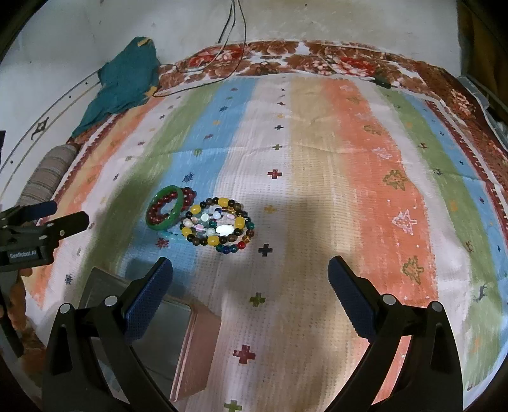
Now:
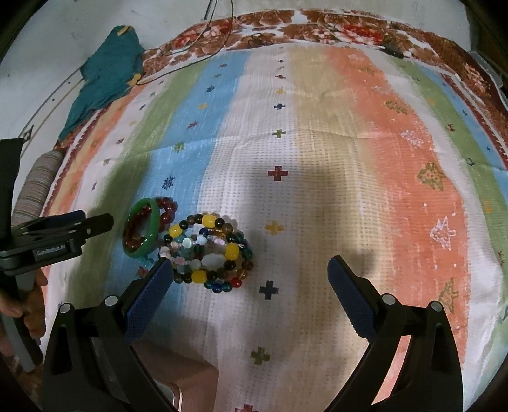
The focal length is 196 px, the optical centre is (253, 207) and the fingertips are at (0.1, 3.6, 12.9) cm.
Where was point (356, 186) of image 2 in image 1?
[331, 184]
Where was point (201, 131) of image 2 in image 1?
[216, 142]
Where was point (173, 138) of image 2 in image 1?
[192, 146]
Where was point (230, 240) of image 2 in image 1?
[239, 214]
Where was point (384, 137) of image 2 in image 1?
[357, 151]
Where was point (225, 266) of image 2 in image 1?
[234, 232]
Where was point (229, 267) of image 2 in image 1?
[237, 233]
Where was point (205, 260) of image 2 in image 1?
[218, 229]
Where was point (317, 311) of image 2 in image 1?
[301, 265]
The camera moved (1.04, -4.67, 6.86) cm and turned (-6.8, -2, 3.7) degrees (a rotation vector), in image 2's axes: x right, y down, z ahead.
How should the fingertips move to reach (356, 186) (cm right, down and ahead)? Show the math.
Match in image 1: (331, 184)
Lens distortion: large, but it mostly cancels out here
Without the rotation = (331, 184) rotated by (6.8, 2, -3.7) degrees = (338, 154)
Disparity in y = 154 - 186 = -32 px
Pixels from centre = 154 - 207 = -53 px
Depth = (focal length × move down - pixels from centre × move ahead) / disparity = (196 × (-4.67) - (-53) × 6.86) / (-32) = (-915.32 - (-363.58)) / (-32) = -551.74 / (-32) = 17.2 cm
Right of the camera ≈ 10.1 cm
Down from the camera ≈ -2.1 cm
Offset = (right, down, depth) - fingertips = (10.1, -2.1, 17.2) - (0.1, 3.6, 12.9) = (10.0, -5.7, 4.3) cm
Between the fingers? no
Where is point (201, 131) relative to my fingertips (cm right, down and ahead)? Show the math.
Match in image 1: (216, 142)
Lens distortion: too large to triangulate
Depth ≈ 26.8 cm
Right of the camera ≈ -7.7 cm
Down from the camera ≈ -11.3 cm
Offset = (right, down, depth) - fingertips = (-7.7, -11.3, 26.8) - (0.1, 3.6, 12.9) = (-7.8, -14.9, 13.9) cm
Between the fingers? no
